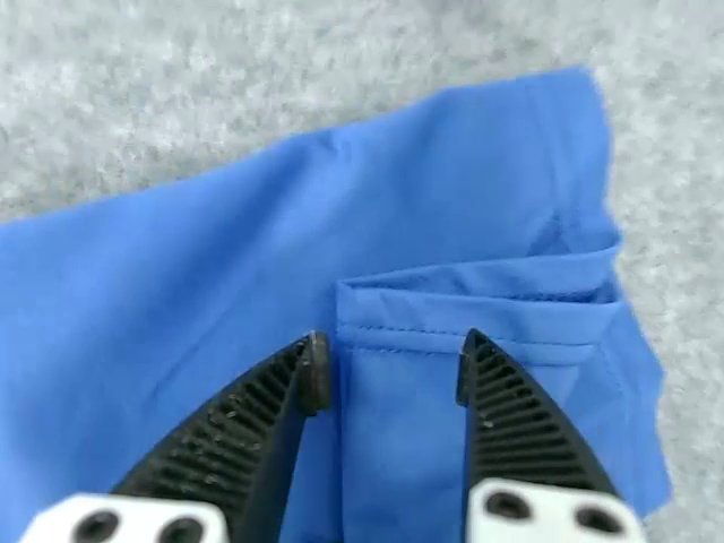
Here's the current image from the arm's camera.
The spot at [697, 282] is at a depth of 17.3cm.
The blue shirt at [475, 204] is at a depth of 14.7cm.
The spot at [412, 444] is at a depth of 13.8cm.
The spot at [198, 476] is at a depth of 8.3cm.
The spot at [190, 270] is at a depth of 13.1cm.
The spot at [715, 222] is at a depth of 17.5cm.
